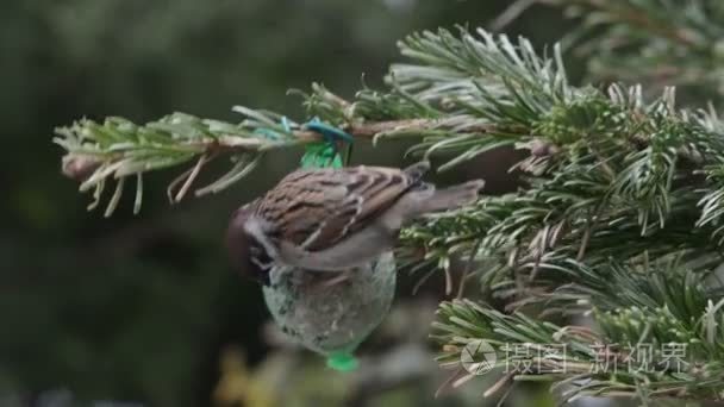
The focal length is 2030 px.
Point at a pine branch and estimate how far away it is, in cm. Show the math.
Location: (193, 143)
Opposite edges: (64, 161), (482, 125)
Span in pixels = sqrt((482 - 64)**2 + (161 - 125)**2) = 420 px
Physical span ~ 17.9 cm
Depth = focal length * physical span / span in pixels = 2030 * 17.9 / 420 = 86.5 cm
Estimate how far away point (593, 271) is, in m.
0.837
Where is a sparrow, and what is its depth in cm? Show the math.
Location: (336, 218)
Opposite edges: (226, 244), (481, 180)
Span in pixels = sqrt((481 - 226)**2 + (244 - 180)**2) = 263 px
Physical span ~ 12.2 cm
Depth = focal length * physical span / span in pixels = 2030 * 12.2 / 263 = 94.2 cm
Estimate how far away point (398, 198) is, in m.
0.937
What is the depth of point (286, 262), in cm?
95.8
